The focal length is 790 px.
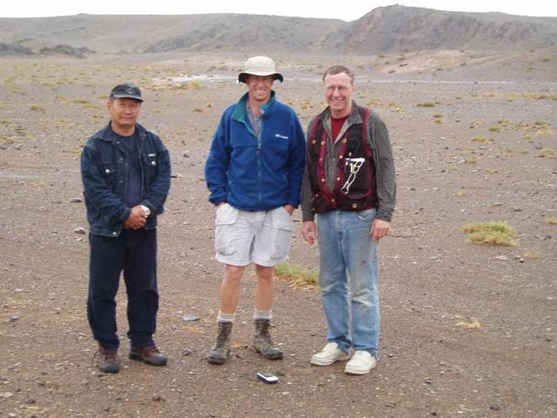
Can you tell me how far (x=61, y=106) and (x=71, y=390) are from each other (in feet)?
76.3

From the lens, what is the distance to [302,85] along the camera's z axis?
42.4 m

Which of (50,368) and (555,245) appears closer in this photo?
(50,368)

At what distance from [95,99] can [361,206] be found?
2712cm

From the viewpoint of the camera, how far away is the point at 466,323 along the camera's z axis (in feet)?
21.3

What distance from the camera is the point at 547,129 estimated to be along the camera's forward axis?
67.5ft

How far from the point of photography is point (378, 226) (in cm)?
501

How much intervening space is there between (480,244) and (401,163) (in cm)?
666

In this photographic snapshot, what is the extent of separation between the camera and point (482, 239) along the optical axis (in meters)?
9.41

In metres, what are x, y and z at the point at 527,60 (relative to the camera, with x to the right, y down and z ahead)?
(15.14, -9.01, 47.91)

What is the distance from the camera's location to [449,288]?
7621 millimetres

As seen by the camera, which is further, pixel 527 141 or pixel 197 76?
pixel 197 76

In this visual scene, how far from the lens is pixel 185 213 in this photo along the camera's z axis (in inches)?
429

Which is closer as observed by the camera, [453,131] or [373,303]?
[373,303]

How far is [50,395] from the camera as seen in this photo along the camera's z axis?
4.75 meters

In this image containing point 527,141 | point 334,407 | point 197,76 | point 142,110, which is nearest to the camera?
point 334,407

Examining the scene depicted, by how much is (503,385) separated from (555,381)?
391 mm

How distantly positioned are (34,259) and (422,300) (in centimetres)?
396

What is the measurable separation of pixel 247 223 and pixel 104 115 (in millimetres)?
20614

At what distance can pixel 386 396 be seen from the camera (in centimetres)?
491

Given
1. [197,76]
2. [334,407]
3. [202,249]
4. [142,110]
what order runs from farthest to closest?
[197,76]
[142,110]
[202,249]
[334,407]

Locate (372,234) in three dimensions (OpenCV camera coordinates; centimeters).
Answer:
(60, 17, 507)

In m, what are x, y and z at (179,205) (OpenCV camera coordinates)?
(-1.43, -0.06, 11.45)
